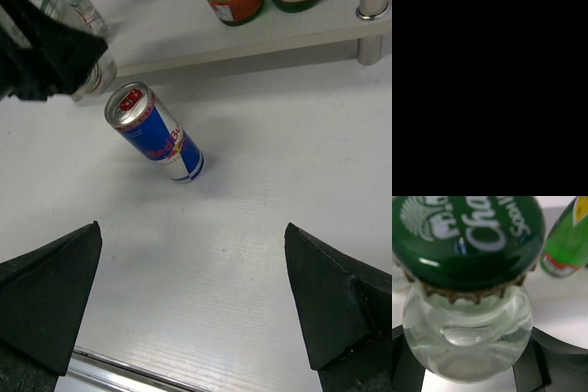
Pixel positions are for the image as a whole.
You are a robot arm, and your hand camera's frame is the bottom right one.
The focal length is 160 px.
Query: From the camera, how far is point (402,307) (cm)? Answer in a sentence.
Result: From where the picture was taken, point (402,307) is about 21.1 cm away.
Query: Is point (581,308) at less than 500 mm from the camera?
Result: Yep.
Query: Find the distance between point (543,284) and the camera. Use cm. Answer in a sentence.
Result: From where the picture was taken, point (543,284) is about 25.4 cm away.
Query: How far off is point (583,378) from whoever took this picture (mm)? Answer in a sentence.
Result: The distance from the camera to point (583,378) is 48 mm.
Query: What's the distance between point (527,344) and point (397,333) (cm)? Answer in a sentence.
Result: The vector from point (527,344) to point (397,333) has a length of 7.2 cm.
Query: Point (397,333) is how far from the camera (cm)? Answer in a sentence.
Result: Point (397,333) sits 8.4 cm from the camera.
